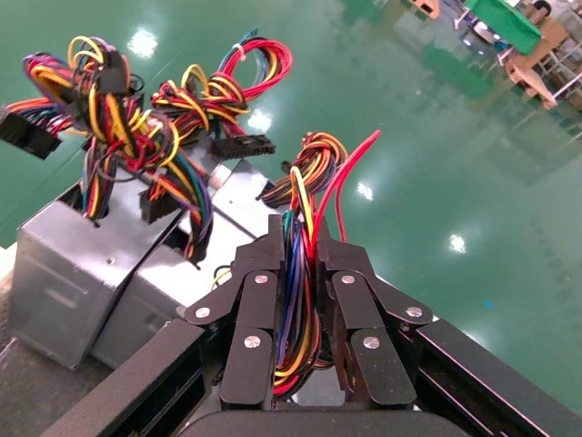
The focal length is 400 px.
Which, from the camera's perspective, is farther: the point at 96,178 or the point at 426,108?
the point at 426,108

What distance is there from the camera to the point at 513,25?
13.313 feet

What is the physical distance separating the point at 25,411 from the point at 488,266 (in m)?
2.354

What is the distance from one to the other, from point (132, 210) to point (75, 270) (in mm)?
53

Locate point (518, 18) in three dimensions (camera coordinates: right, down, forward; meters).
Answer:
(2.230, -1.961, 3.996)

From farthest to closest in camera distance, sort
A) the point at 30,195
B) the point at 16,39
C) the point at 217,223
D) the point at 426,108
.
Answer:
1. the point at 426,108
2. the point at 16,39
3. the point at 30,195
4. the point at 217,223

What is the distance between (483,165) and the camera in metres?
2.870

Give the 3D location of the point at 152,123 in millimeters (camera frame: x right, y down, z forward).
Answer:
(-74, -51, 209)

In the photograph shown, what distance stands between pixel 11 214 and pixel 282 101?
1.404m

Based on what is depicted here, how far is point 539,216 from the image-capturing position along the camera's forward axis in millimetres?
2861

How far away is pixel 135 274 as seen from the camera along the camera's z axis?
0.783 ft

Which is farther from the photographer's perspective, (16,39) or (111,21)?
(111,21)

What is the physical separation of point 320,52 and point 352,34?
512 millimetres

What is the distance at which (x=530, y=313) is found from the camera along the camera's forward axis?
2.183 metres

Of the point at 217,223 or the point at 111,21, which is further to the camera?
the point at 111,21

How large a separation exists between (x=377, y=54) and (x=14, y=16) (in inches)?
91.79

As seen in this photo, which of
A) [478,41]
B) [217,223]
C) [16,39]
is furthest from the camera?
[478,41]

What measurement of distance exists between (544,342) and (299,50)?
2.143 meters

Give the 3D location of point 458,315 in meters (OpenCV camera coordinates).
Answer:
(0.793, 0.460, 1.911)

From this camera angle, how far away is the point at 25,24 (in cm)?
150.4

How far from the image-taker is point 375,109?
2.554 metres

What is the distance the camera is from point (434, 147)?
2662 mm

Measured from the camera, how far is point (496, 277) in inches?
87.44
